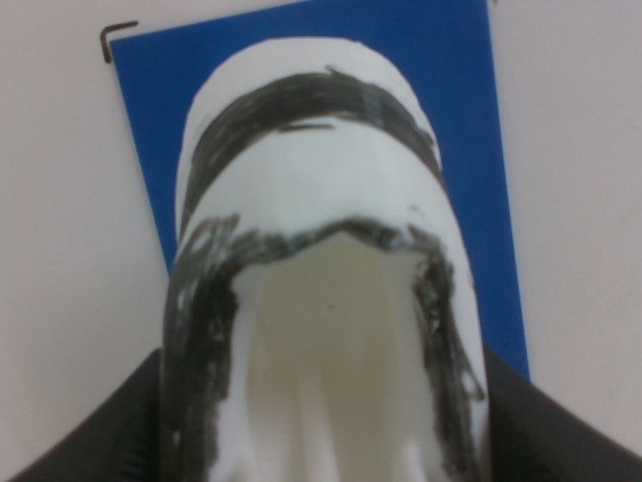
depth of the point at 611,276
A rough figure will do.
Around 18 cm.

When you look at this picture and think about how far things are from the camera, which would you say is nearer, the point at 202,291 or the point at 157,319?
The point at 202,291.

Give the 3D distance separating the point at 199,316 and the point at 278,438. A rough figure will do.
Around 2 cm.

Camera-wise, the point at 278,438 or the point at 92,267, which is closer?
The point at 278,438.

